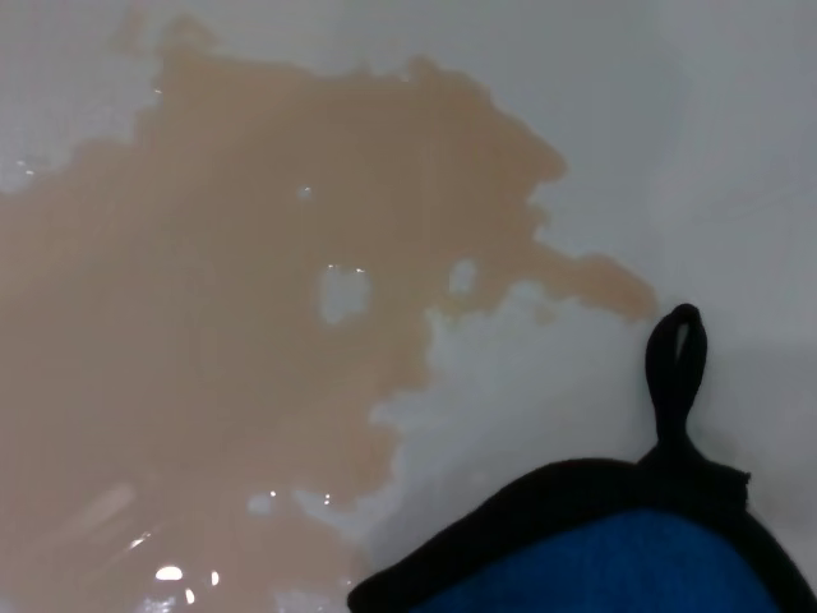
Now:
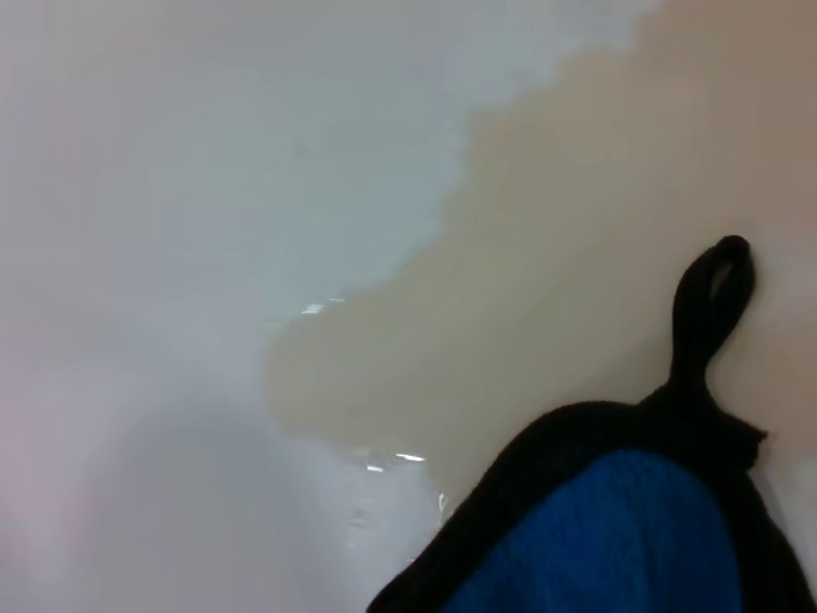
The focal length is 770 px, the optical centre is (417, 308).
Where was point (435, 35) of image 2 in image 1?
out of view
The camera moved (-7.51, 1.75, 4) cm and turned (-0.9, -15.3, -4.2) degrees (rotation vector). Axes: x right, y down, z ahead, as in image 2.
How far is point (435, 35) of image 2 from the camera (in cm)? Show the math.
Same point in image 1: out of view, so can't triangulate
Depth by eye ≈ 22.5 cm
